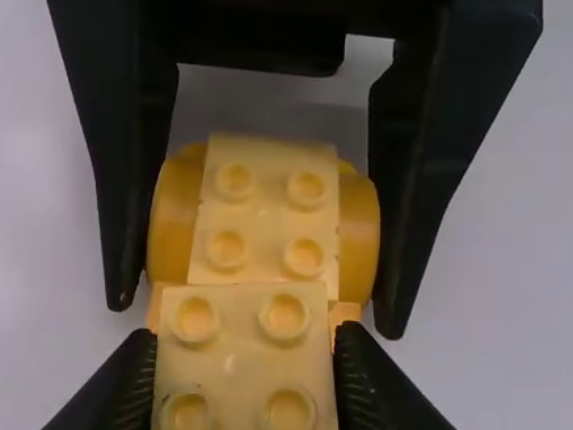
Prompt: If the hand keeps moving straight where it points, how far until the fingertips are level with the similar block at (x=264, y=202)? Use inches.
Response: ~1.2 inches

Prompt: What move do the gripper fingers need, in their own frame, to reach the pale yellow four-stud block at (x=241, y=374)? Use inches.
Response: 0.0 inches to the left, 0.0 inches down, 0.2 inches back

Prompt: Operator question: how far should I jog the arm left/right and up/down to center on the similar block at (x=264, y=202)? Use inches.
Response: 0.2 inches to the right, 0.6 inches up

